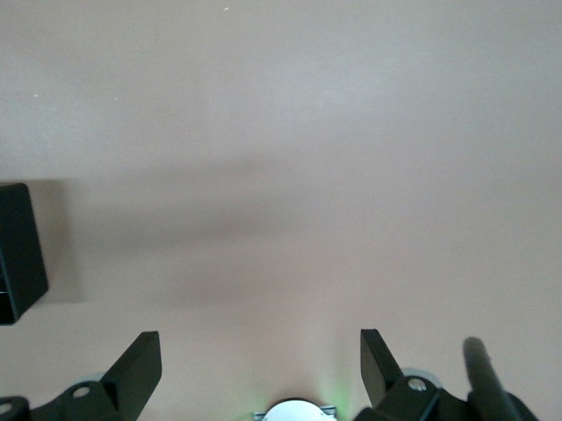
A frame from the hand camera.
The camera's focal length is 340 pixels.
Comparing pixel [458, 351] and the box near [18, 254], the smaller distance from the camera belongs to the box near [18, 254].
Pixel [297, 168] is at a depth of 0.619 m.
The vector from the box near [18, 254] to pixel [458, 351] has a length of 0.876 m.
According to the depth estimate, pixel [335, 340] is 0.712 m from the camera.
